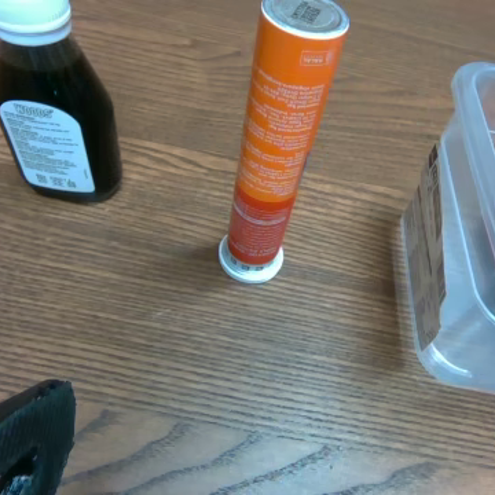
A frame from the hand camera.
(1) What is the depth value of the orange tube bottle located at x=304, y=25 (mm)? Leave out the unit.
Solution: 129
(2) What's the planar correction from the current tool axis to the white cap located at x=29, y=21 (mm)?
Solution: left by 94, then up by 76
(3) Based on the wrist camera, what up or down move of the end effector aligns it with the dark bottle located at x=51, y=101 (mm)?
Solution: up by 46
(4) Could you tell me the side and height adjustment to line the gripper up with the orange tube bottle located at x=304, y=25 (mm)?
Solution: right by 6, then up by 74
